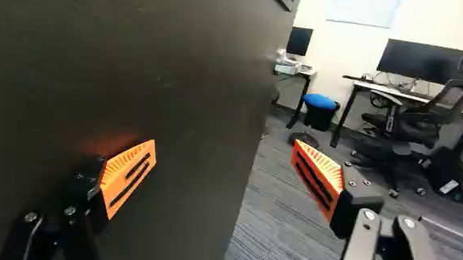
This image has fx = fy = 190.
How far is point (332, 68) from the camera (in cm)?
263.2
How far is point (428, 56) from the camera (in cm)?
191.7
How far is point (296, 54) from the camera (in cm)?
265.8
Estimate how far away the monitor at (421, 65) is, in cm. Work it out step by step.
Real size ≈ 35.3 cm
Edges: (419, 78), (425, 44)
Size in the image = √((425 − 419)² + (78 − 44)²) = 35 px
Distance = focal length × real size / size in the image = 190 × 35.3 / 35 = 191.6 cm
